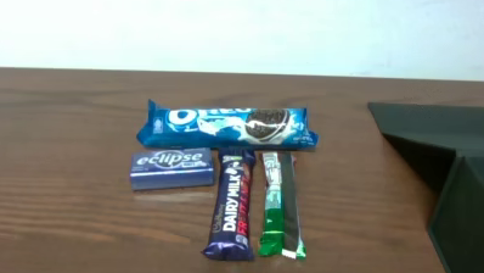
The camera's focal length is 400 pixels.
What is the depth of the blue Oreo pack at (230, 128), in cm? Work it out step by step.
True size ≈ 17.6 cm
Opposite edges: (147, 124), (313, 132)
Size in pixels = √((313 − 147)² + (132 − 124)²) = 166 px
Distance from the camera = focal length × true size ÷ size in pixels = 400 × 17.6 ÷ 166 = 42.4 cm
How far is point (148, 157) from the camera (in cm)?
38.3
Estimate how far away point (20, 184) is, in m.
0.386
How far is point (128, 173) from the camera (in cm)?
40.5
